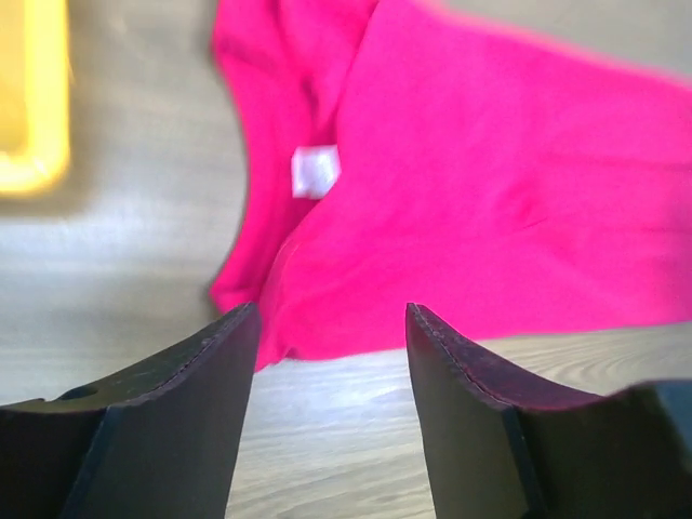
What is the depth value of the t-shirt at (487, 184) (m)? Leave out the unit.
0.33
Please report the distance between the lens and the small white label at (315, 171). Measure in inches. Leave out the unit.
10
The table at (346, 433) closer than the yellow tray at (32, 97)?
no
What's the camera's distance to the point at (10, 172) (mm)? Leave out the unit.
154
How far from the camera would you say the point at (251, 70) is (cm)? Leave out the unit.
25
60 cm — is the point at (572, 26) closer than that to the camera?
yes
